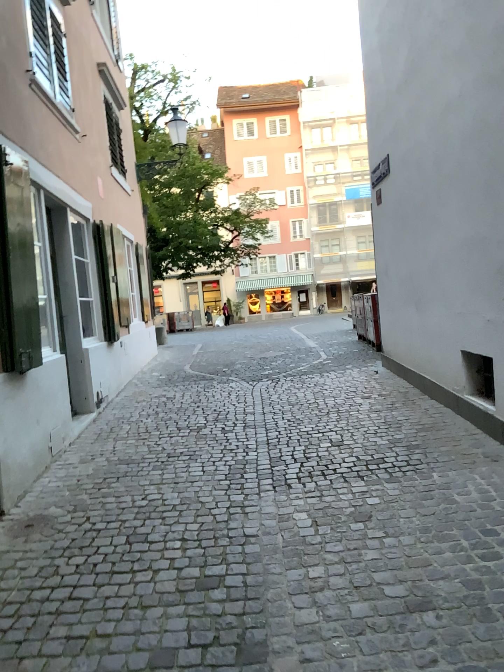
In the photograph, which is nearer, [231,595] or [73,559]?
[231,595]

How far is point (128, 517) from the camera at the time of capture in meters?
3.28

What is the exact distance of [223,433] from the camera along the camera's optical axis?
16.3 ft

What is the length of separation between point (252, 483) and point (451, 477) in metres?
1.25

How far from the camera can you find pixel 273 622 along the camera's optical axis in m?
2.20

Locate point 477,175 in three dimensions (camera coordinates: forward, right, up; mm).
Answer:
(4074, 1645, 1108)

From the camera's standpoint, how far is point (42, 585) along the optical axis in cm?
260

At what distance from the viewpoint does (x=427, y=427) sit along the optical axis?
4477 millimetres

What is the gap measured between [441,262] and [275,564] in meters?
3.05

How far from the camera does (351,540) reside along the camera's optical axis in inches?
109

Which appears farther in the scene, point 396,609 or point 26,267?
point 26,267

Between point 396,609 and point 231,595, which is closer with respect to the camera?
point 396,609

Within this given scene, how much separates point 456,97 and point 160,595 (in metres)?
3.86

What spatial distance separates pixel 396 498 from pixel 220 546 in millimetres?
1054

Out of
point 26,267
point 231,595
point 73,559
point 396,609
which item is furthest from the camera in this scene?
point 26,267

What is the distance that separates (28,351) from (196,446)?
5.04 ft

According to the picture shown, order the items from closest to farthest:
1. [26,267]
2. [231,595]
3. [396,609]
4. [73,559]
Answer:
[396,609] < [231,595] < [73,559] < [26,267]

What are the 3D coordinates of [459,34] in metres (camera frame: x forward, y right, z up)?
(4.03, 1.49, 2.11)

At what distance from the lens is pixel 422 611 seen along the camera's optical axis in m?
2.16

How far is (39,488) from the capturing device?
12.6 ft

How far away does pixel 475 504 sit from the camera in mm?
3029

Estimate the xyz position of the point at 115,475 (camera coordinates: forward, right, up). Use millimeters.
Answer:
(4008, -966, -1045)

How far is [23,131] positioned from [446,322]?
3.88 meters
